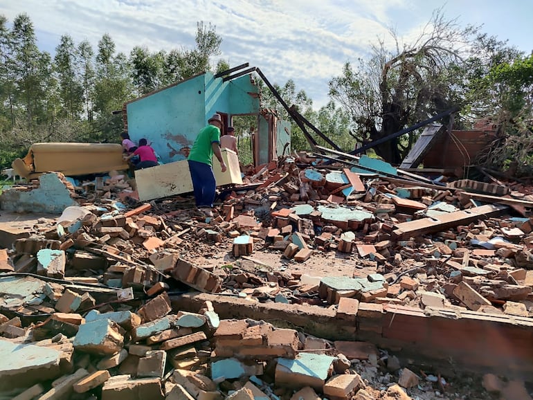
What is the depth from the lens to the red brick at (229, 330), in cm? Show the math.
Edges: (216, 329), (246, 329)
Physical span parallel to the image plane: about 22.2 cm
Span in the image = 246 - 216 = 30 px
Focal length: about 330 px
Distance from the camera = focal length * physical span / span in the image = 330 * 22.2 / 30 = 244.2 cm
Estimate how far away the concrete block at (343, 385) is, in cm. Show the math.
Edges: (323, 386), (363, 386)
Physical span parallel to the image plane: about 25.2 cm
Span in the image = 363 - 323 = 40 px
Distance from the camera = focal length * physical span / span in the image = 330 * 25.2 / 40 = 207.9 cm
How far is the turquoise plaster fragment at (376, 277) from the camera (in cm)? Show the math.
Edges: (366, 277), (384, 277)
Physical span parallel to the image plane: about 19.8 cm
Span in the image = 384 - 366 = 18 px
Distance from the camera = focal length * physical span / span in the image = 330 * 19.8 / 18 = 363.0 cm
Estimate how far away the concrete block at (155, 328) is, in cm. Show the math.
Edges: (132, 337), (172, 320)
Physical span parallel to the image plane: about 34.3 cm
Span in the image = sqrt((172 - 132)^2 + (337 - 320)^2) = 43 px
Distance from the camera = focal length * physical span / span in the image = 330 * 34.3 / 43 = 263.2 cm
